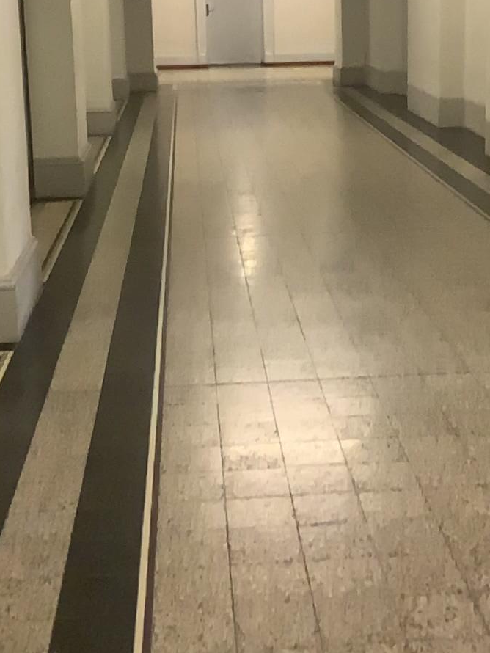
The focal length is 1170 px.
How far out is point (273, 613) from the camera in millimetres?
3002

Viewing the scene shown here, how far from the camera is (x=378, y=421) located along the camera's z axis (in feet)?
13.7

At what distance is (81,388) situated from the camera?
461cm

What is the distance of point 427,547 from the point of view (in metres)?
3.29

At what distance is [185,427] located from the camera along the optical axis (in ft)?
13.8
